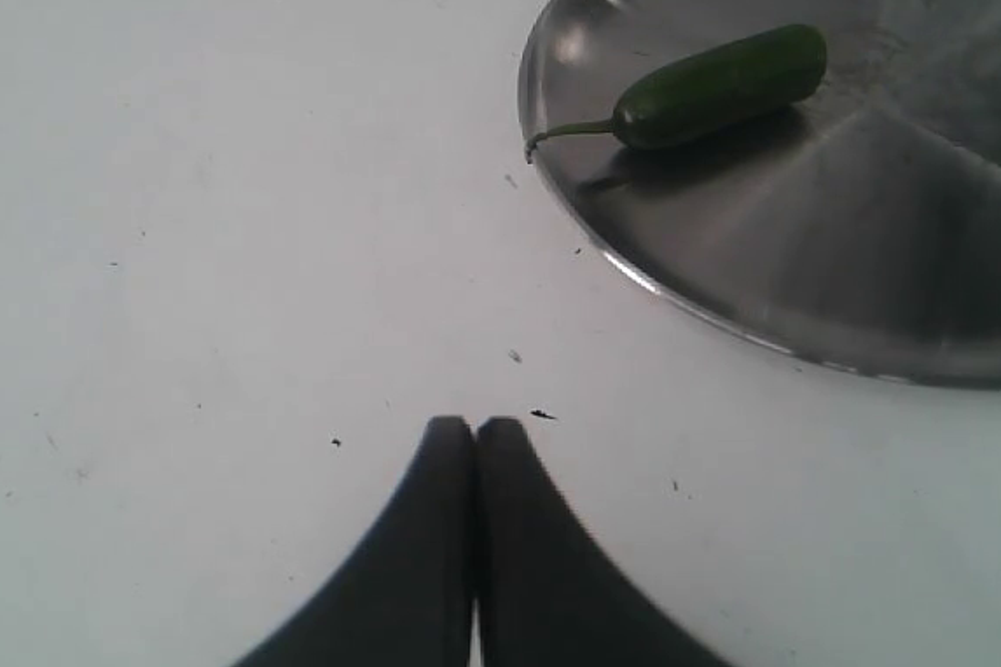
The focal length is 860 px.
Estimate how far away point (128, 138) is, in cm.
34.6
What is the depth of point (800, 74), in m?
0.30
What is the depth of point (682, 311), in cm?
25.9
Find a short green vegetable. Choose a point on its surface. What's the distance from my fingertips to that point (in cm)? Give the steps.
Where the fingertips would meet: at (475, 480), depth ≈ 12.0 cm
Short green vegetable: at (729, 84), depth ≈ 29.3 cm
Ahead = object depth - fingertip depth = 29.3 - 12.0 = 17.3 cm
Right of the fingertips ≈ 8.9 cm
Down from the fingertips ≈ -8.8 cm
Distance = √(ahead² + right² + down²) = √(17.3² + 8.9² + (-8.8)²) = 21.4 cm
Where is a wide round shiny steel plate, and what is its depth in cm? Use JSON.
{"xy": [844, 229], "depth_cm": 27.2}
